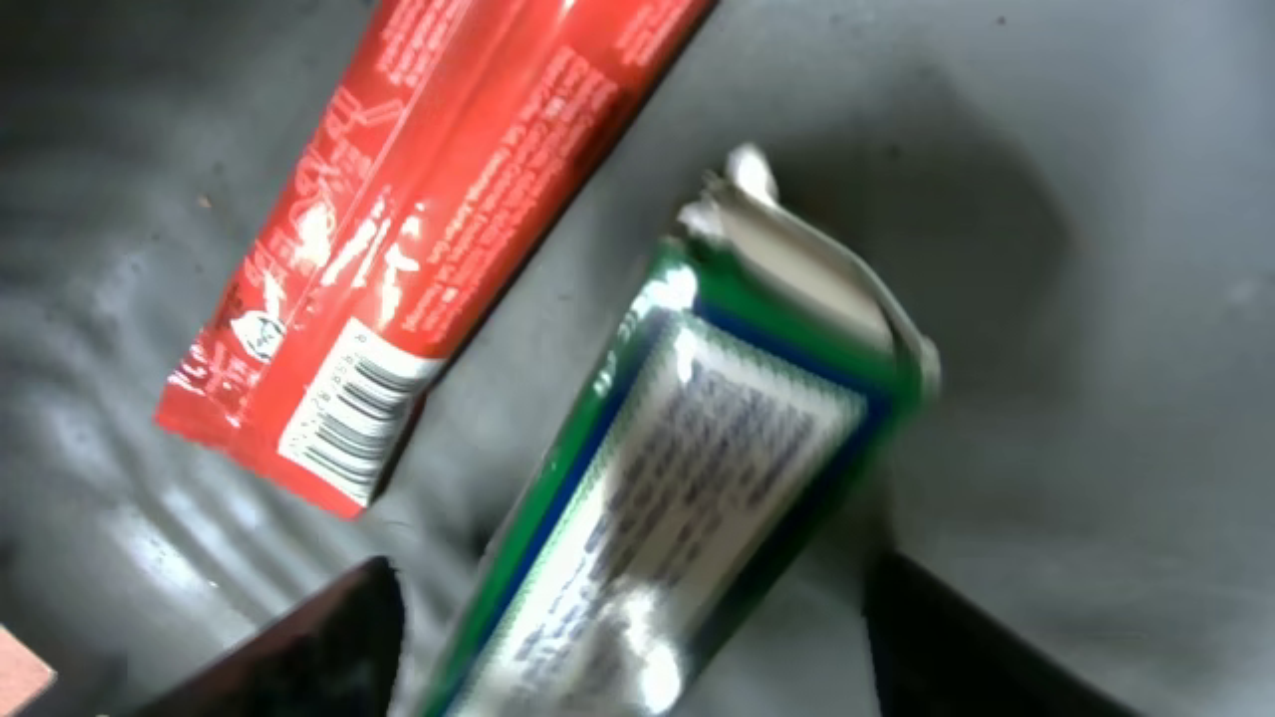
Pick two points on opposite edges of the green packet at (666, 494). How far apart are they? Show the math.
Physical size ≈ 2.7 cm
Endpoints: (571, 416), (771, 580)
Size in pixels = √((771 − 571)² + (580 − 416)²) = 259 px
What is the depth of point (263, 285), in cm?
8.4
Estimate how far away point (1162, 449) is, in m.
0.082
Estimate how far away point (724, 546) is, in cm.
6.6
